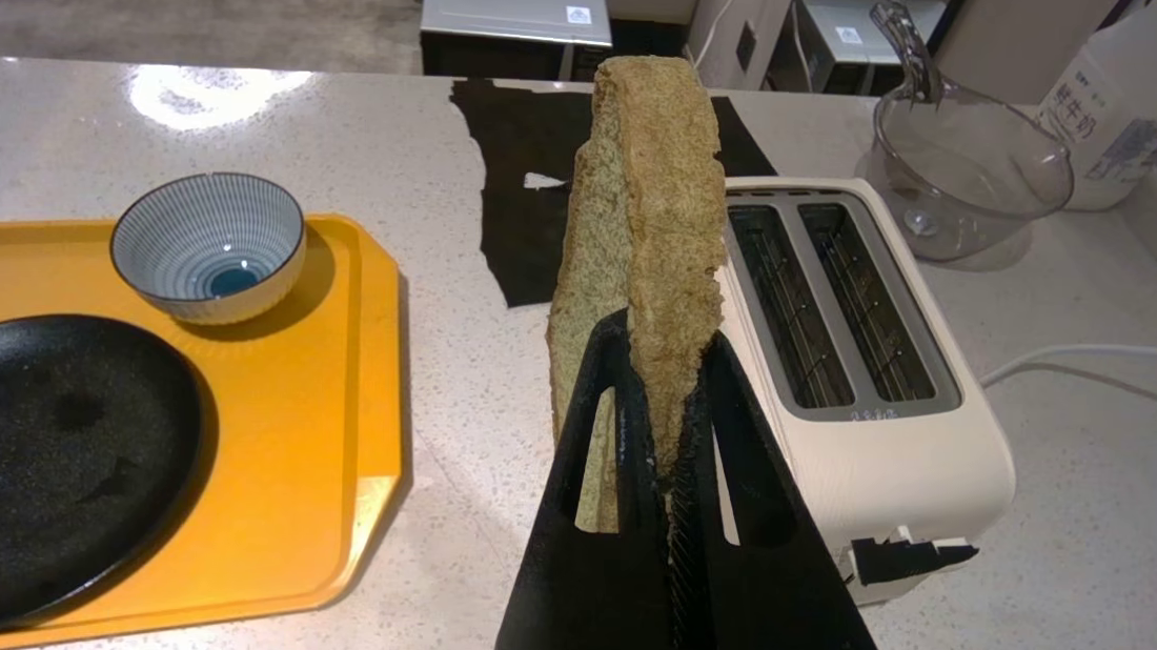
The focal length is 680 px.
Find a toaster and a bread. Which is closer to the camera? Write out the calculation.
Toaster: at (888, 432), depth ~ 29.8 cm
Bread: at (645, 257), depth ~ 9.3 cm
Compare the depths: 9.3 < 29.8
Closer: bread
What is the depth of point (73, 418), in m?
0.42
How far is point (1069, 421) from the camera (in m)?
0.53
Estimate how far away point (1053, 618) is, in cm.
44.0
